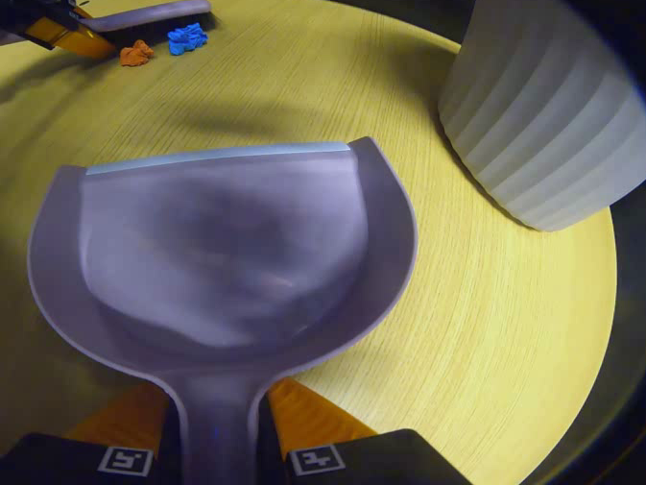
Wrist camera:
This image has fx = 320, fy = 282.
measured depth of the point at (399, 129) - 228 mm
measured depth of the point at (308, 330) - 143 mm
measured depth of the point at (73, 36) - 147 mm
